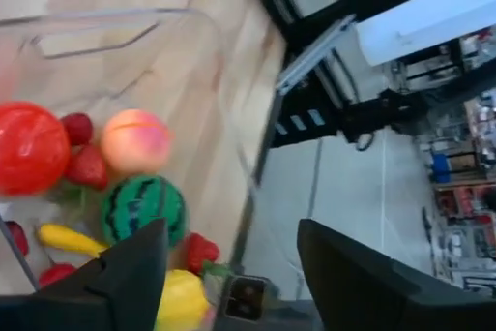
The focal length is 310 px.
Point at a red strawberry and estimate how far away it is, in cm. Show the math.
Pixel: (85, 170)
Endpoints: (84, 184), (94, 146)
Size in the image = √((94 - 84)² + (184 - 146)²) = 39 px
Real size ≈ 2.7 cm
Depth = focal length · real size / size in the image = 310 · 2.7 / 39 = 21.5 cm
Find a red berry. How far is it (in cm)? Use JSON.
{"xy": [14, 227], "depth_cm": 18.3}
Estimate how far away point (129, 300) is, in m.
0.067
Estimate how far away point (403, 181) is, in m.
4.280
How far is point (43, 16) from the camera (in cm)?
23.2
